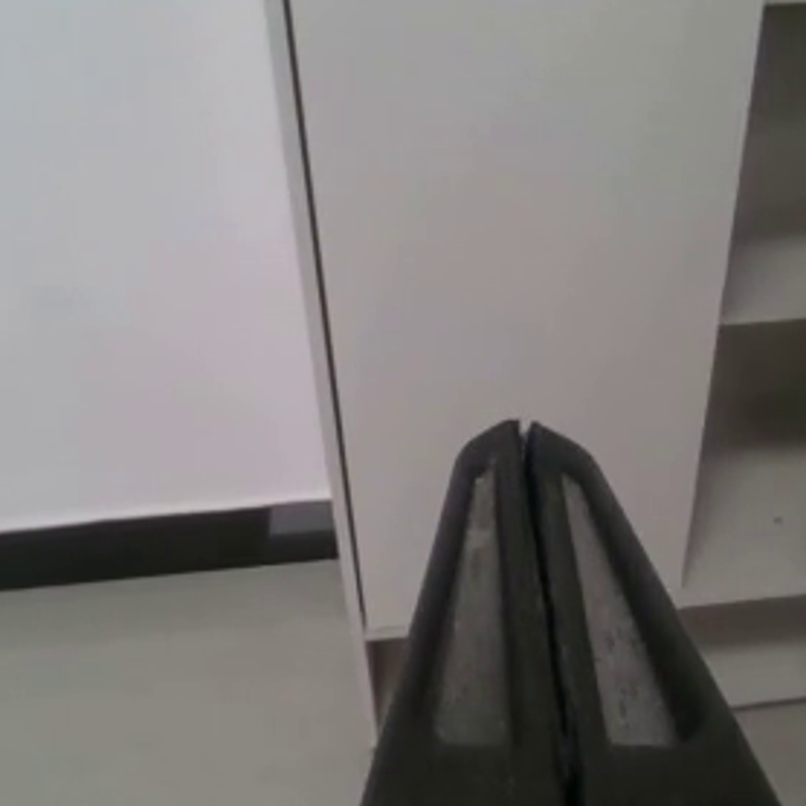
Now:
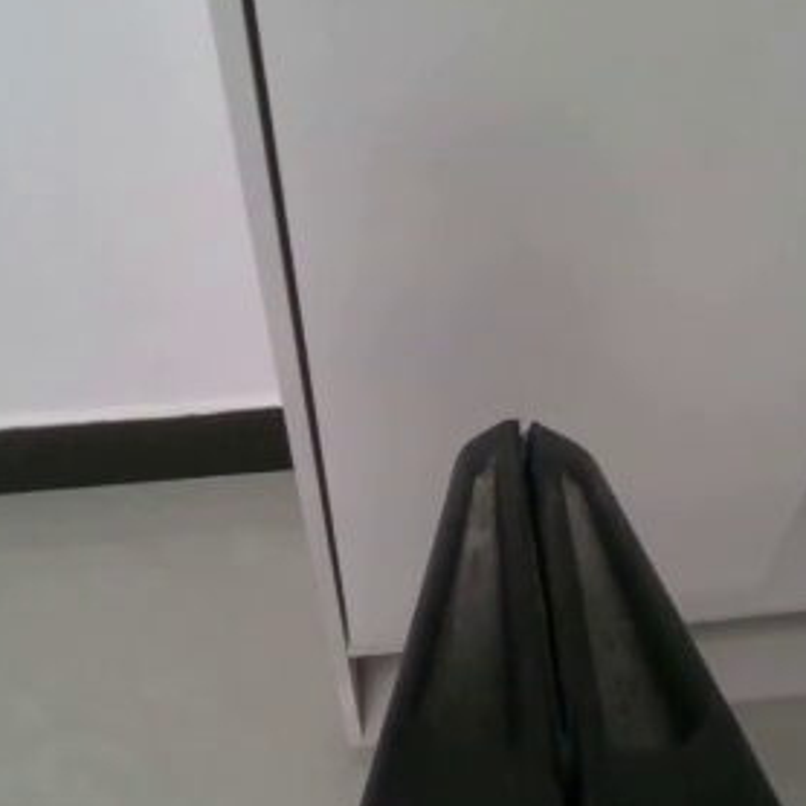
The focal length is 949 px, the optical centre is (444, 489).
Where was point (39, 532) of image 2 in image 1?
[119, 607]
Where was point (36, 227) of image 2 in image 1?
[139, 356]
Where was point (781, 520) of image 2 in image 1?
[683, 507]
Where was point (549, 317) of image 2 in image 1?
[494, 336]
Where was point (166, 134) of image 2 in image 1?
[236, 286]
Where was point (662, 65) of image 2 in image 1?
[540, 173]
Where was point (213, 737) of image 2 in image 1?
[262, 751]
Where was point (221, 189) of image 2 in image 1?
[273, 324]
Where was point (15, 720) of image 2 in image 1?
[101, 744]
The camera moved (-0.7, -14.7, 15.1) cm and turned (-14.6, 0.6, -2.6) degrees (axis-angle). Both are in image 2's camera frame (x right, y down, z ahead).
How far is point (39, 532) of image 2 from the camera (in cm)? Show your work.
Match in image 1: (119, 607)
Lens distortion: small
Corrected for the turn = (119, 607) rotated by (14.6, -0.6, 2.6) degrees = (107, 349)
Shift in y = 349 - 532 = -183 px
Pixels from centre = 349 - 489 = -140 px
Depth = (focal length · move down - pixels from centre · move ahead) / shift = (949 · (-14.7) - (-140) · 15.1) / (-183) = (-13950.3 - (-2114)) / (-183) = -11836.3 / (-183) = 64.7 cm
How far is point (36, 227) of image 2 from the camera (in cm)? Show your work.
Match in image 1: (139, 356)
Lens distortion: small
Corrected for the turn = (139, 356) rotated by (14.6, -0.6, 2.6) degrees = (117, 78)
Shift in y = 78 - 227 = -149 px
Pixels from centre = 78 - 489 = -411 px
Depth = (focal length · move down - pixels from centre · move ahead) / shift = (949 · (-14.7) - (-411) · 15.1) / (-149) = (-13950.3 - (-6206.1)) / (-149) = -7744.2 / (-149) = 52.0 cm
